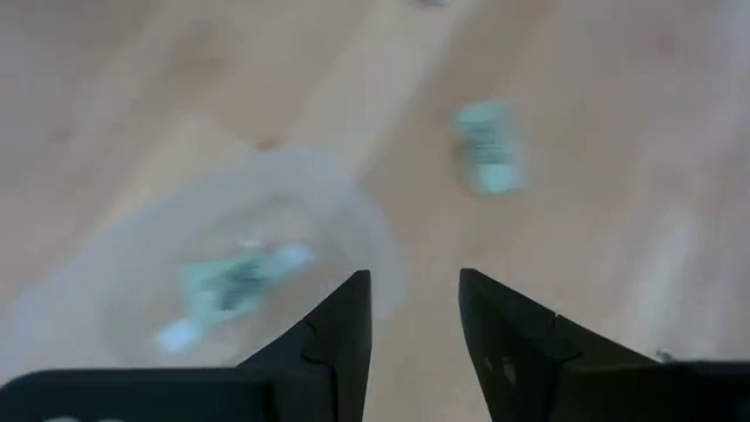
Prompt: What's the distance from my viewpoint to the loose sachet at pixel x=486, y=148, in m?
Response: It's roughly 0.248 m from the lens.

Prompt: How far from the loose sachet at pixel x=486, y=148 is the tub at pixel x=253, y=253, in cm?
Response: 15.9 cm

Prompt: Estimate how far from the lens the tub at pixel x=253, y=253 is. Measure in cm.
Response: 20.1 cm or so.

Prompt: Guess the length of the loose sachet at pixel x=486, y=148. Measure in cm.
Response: Best guess, 6.2 cm.

